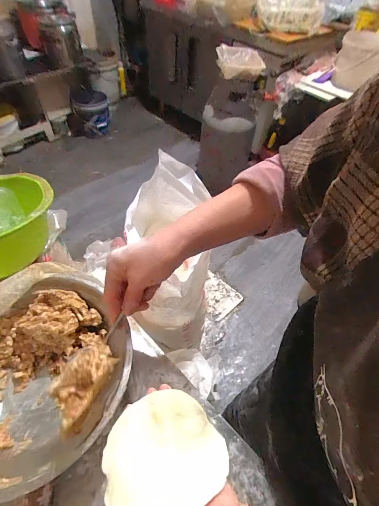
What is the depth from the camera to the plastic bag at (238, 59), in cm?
140.0
